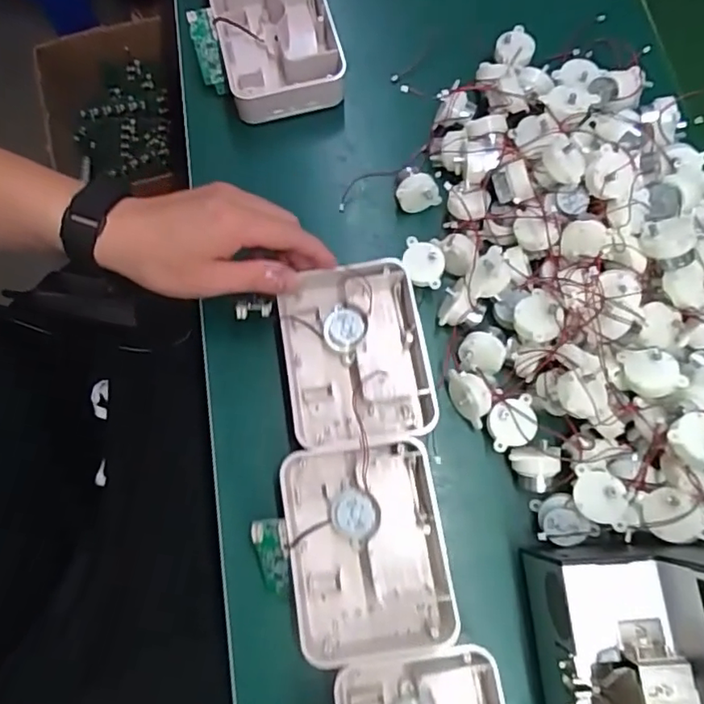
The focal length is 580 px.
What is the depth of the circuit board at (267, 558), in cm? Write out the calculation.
Opposite edges: (268, 518), (277, 596)
True size: about 5.2 cm
Size in pixels = sqrt((277 - 268)^2 + (596 - 518)^2) = 79 px
Depth = focal length * true size / size in pixels = 580 * 5.2 / 79 = 38.2 cm
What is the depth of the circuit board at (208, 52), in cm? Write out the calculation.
Opposite edges: (198, 9), (218, 95)
True size: about 7.8 cm
Size in pixels = sqrt((218 - 198)^2 + (95 - 9)^2) = 88 px
Depth = focal length * true size / size in pixels = 580 * 7.8 / 88 = 51.4 cm
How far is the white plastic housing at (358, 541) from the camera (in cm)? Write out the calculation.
Opposite edges: (344, 450), (383, 652)
True size: about 13.9 cm
Size in pixels = sqrt((383 - 344)^2 + (652 - 450)^2) = 206 px
Depth = focal length * true size / size in pixels = 580 * 13.9 / 206 = 39.1 cm
